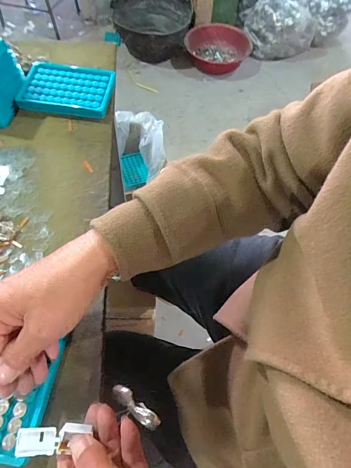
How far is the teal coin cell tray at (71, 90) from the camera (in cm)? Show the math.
Edges: (22, 86), (111, 97)
Real size ~ 13.9 cm
Size in the image = sqrt((111 - 22)**2 + (97 - 86)**2) = 90 px
Focal length ~ 320 px
Depth = focal length * real size / size in the image = 320 * 13.9 / 90 = 49.4 cm
